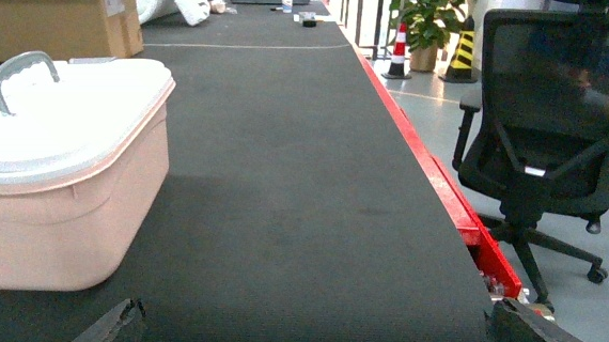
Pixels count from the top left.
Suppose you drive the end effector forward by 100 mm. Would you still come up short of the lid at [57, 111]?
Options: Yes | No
Yes

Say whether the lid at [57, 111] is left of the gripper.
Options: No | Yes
Yes

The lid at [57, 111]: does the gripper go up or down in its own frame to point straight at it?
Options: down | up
down

